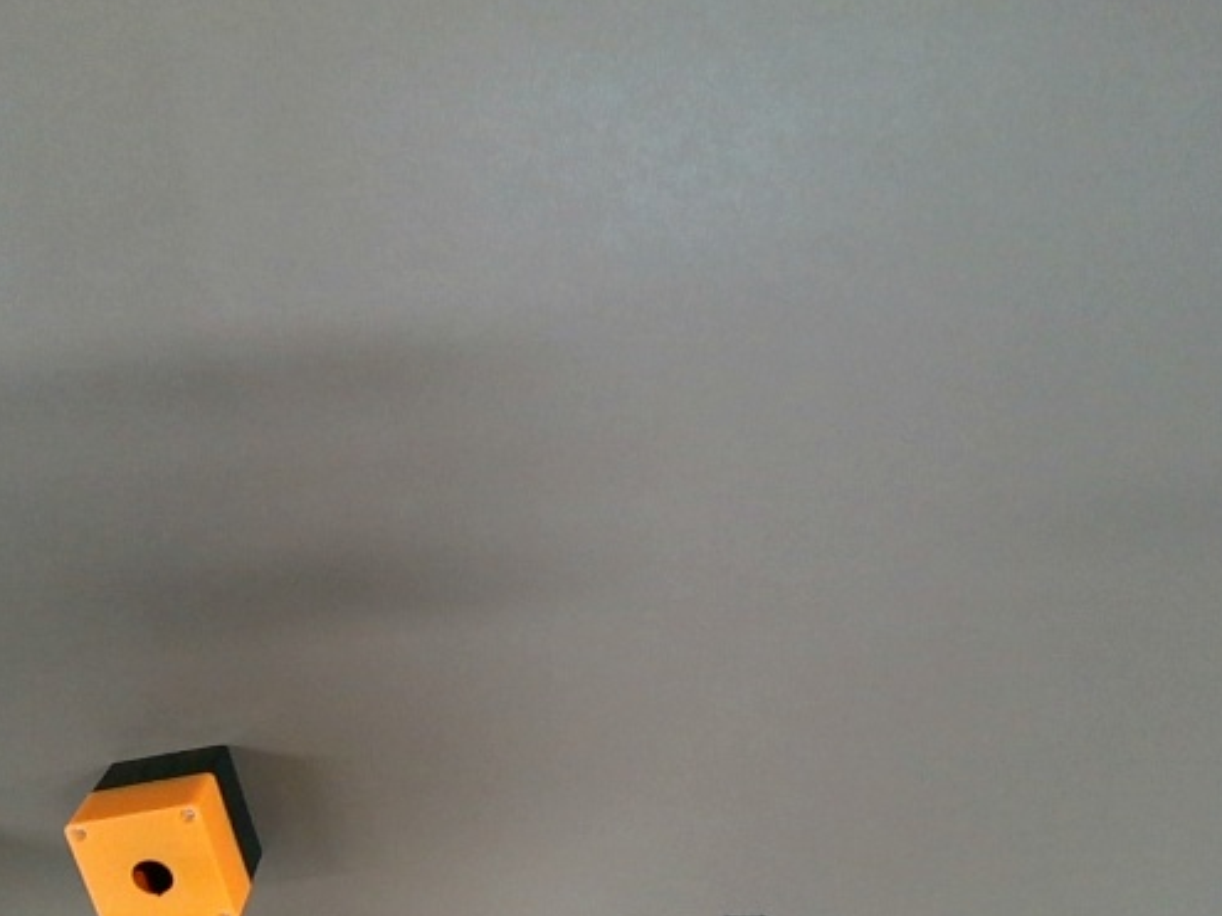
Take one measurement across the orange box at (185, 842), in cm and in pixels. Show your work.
Physical span ≈ 9.3 cm
Edges: (77, 863), (251, 831)
Span in pixels = √((251 - 77)² + (863 - 831)²) = 177 px
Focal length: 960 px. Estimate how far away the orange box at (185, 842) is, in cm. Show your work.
Depth = focal length × physical span / span in pixels = 960 × 9.3 / 177 = 50.4 cm
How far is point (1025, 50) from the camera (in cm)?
42.8
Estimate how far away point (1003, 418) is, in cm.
48.5
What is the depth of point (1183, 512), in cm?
50.3
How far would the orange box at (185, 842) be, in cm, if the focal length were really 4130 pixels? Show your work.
Depth = focal length × physical span / span in pixels = 4130 × 9.3 / 177 = 217.0 cm
